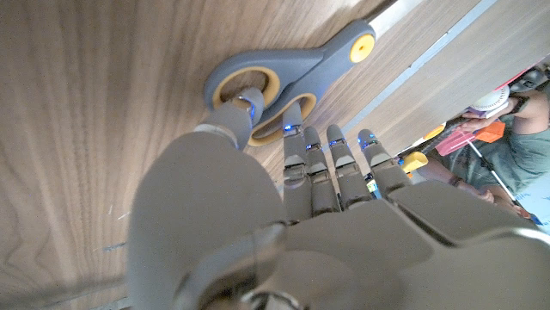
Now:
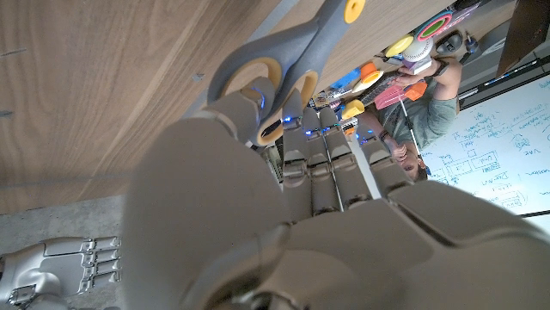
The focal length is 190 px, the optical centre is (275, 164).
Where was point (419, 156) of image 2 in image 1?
[516, 202]
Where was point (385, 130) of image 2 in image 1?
[456, 175]
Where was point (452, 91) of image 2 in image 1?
[541, 123]
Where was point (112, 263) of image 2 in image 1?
out of view
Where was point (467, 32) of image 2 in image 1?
[546, 64]
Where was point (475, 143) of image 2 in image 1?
out of view
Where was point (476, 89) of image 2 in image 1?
out of view
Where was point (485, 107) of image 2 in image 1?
out of view
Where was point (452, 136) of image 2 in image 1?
out of view
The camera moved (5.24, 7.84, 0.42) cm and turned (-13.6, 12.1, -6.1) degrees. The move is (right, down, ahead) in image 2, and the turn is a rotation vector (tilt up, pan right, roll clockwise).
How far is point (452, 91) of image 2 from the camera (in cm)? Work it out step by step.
Same point in image 1: (541, 123)
Lens distortion: small, but non-square pixels can throw off triangulation
Estimated depth ≈ 94.7 cm
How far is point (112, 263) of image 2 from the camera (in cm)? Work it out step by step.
Same point in image 1: out of view, so can't triangulate
Estimated depth ≈ 35.8 cm
